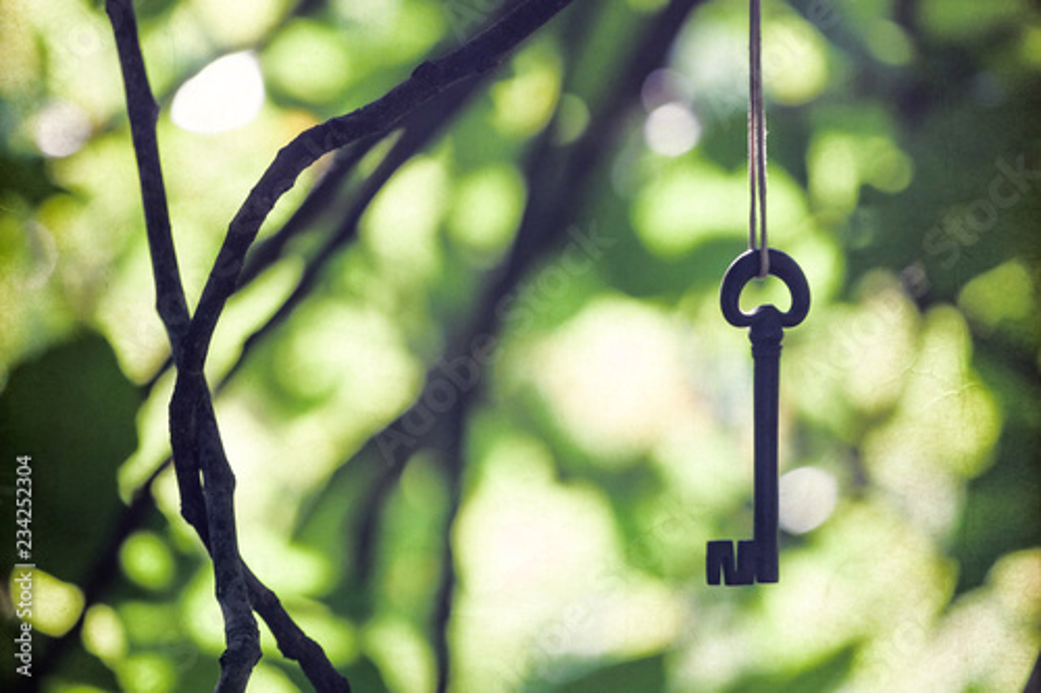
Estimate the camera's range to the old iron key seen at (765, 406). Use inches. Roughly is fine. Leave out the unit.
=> 15
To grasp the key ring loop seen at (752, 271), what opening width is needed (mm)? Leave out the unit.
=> 23
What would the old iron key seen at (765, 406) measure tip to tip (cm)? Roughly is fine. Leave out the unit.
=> 9
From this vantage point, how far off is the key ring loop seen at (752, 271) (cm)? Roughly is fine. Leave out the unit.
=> 37
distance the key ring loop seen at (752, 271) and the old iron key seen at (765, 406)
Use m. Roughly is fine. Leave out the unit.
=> 0.04
